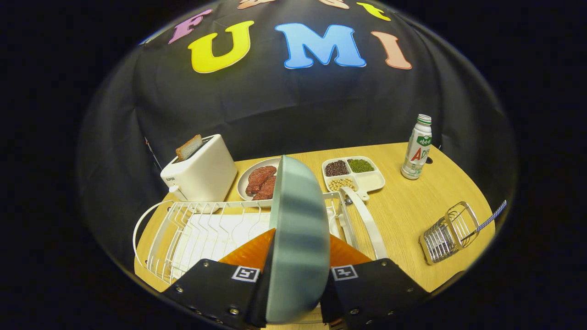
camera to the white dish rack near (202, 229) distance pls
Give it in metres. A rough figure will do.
0.28 metres or so.
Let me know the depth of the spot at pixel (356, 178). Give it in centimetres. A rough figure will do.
Roughly 36 centimetres.
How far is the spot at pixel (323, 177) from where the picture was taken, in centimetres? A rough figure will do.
Around 39 centimetres.
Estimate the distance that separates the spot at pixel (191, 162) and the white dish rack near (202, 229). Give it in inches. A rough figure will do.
It comes to 7 inches.
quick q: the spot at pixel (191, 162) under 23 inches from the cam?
yes
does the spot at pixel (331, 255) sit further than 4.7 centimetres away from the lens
yes
